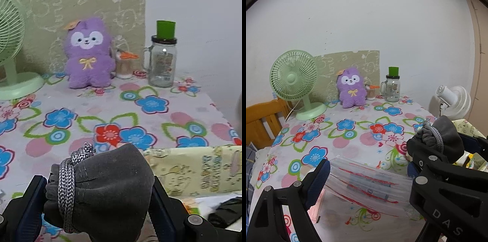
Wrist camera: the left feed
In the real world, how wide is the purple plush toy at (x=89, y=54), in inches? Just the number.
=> 5.0
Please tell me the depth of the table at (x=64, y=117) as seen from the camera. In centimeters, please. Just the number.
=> 45.2
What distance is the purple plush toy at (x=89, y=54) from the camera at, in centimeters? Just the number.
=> 53.2
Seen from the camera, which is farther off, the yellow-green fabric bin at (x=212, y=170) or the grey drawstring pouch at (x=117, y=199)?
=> yellow-green fabric bin
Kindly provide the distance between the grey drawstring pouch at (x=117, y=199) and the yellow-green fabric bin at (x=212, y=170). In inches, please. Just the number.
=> 7.0
